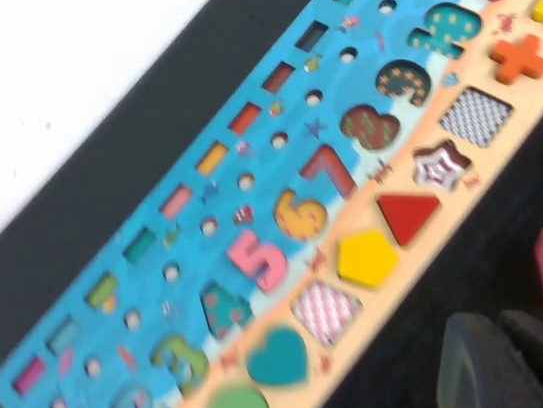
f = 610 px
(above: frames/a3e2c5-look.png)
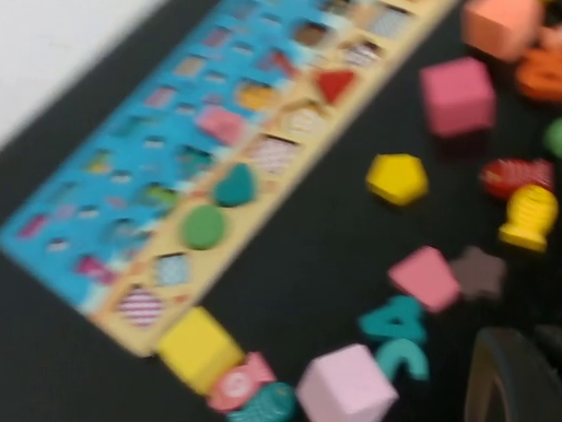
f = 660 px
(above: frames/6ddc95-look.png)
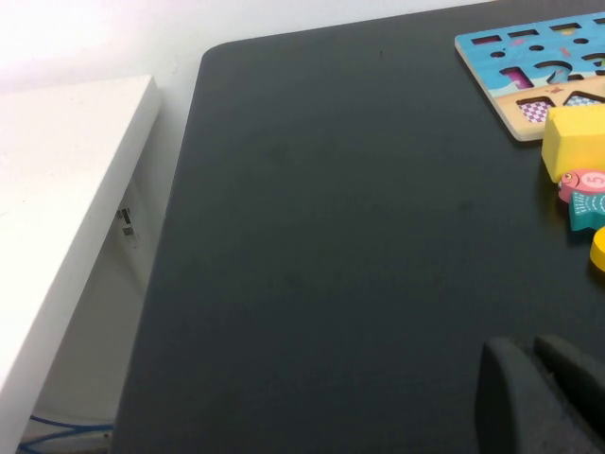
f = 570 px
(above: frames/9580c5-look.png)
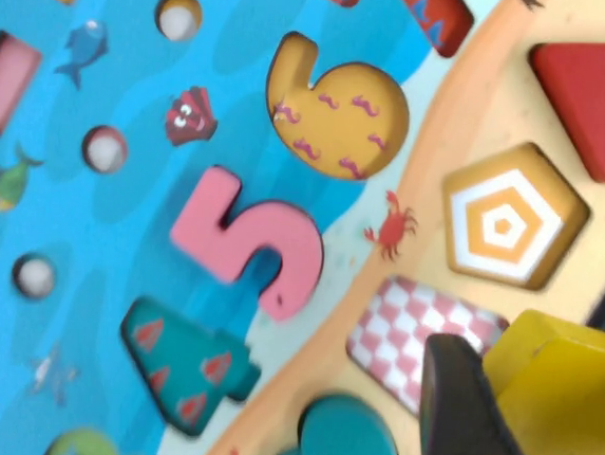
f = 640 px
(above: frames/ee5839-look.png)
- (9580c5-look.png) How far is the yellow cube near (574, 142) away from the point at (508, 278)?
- Approx. 0.106 m
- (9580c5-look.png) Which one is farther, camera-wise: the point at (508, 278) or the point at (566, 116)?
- The point at (566, 116)
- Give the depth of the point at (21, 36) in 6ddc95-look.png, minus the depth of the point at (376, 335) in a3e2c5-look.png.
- 0.251 m
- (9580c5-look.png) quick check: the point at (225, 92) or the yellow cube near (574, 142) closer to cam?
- The yellow cube near (574, 142)
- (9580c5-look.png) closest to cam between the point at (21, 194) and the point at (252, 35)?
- The point at (21, 194)
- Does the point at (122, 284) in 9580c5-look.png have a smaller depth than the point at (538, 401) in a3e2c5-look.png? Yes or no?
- No
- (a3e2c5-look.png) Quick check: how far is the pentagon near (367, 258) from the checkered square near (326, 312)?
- Approx. 0.040 m
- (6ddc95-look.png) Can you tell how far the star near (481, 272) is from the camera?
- Approx. 0.427 m
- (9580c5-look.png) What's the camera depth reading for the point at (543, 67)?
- Approx. 0.481 m
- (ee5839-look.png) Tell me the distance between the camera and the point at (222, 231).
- Approx. 0.160 m
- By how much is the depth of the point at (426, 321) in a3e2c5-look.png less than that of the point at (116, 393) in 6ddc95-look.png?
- 0.106 m
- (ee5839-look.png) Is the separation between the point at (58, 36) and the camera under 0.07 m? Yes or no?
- No
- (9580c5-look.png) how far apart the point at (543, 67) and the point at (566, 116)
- Approx. 0.131 m
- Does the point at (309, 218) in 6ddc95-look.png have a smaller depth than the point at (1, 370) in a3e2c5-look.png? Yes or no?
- No
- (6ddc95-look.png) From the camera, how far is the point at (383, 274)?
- Approx. 0.446 m
